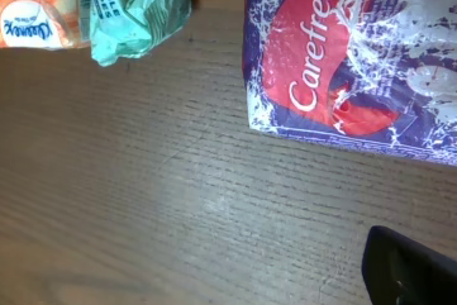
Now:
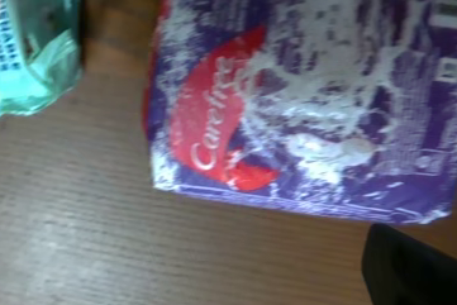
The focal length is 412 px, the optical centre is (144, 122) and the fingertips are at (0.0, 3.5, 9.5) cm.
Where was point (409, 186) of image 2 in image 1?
out of view
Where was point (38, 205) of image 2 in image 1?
[164, 141]
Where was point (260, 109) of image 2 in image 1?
[371, 38]
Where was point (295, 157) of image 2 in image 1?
[421, 96]
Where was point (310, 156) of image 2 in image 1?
[443, 94]
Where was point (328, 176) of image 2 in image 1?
out of view
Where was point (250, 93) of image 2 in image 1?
[356, 20]
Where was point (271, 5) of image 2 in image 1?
out of view
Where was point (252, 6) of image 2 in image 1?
out of view
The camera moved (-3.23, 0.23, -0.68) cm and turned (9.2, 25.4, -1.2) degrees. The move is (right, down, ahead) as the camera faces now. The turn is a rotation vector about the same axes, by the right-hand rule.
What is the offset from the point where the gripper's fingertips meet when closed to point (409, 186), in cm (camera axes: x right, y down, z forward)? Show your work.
Same point in image 1: out of view, so can't triangulate
Depth ≈ 15.2 cm
Right of the camera = (x − centre x) × depth / focal length = (409 − 144) × 15.2 / 412 = 9.8 cm
Down from the camera = (y − centre y) × depth / focal length = (186 − 122) × 15.2 / 412 = 2.4 cm
From the fingertips = (right, down, depth) − fingertips = (9.8, 2.4, 15.2) − (0.0, 3.5, 9.5) = (9.8, -1.1, 5.7) cm
Would the fingertips close on that exact spot? no
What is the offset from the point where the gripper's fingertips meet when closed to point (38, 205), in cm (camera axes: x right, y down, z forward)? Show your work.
Same point in image 1: (164, 141)
Lens distortion: small
Corrected for the turn = (164, 141) rotated by (-9.2, -25.4, 1.2) degrees = (-31, 212)
Parallax in x = -31 − 38 = -69 px
Pixels from centre = -31 − 144 = -175 px
Depth = (focal length × move right − pixels from centre × move ahead) / parallax = (412 × (-3.23) − (-175) × (-0.68)) / (-69) = (-1330.76 − 119) / (-69) = -1449.76 / (-69) = 21.0 cm
Right of the camera = (x − centre x) × depth / focal length = (38 − 144) × 21.0 / 412 = -5.4 cm
Down from the camera = (y − centre y) × depth / focal length = (205 − 122) × 21.0 / 412 = 4.2 cm
From the fingertips = (right, down, depth) − fingertips = (-5.4, 4.2, 21.0) − (0.0, 3.5, 9.5) = (-5.4, 0.7, 11.5) cm
Would the fingertips close on that exact spot? no
